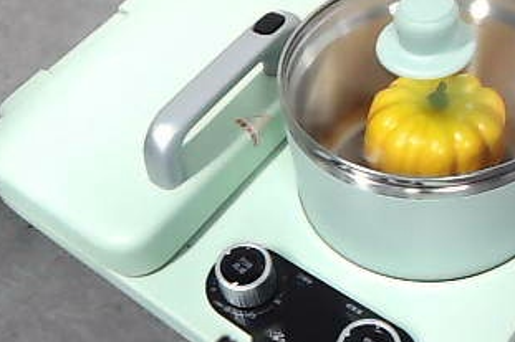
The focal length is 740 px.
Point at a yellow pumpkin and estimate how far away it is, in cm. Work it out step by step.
Pixel: (431, 126)
Edge pixels: (366, 124), (504, 124)
Size in pixels = 504 - 366 = 138 px
Real size ≈ 7.6 cm
Depth = focal length * real size / size in pixels = 740 * 7.6 / 138 = 40.8 cm
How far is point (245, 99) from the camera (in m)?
0.464
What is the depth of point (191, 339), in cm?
43.9
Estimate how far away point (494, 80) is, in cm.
43.3
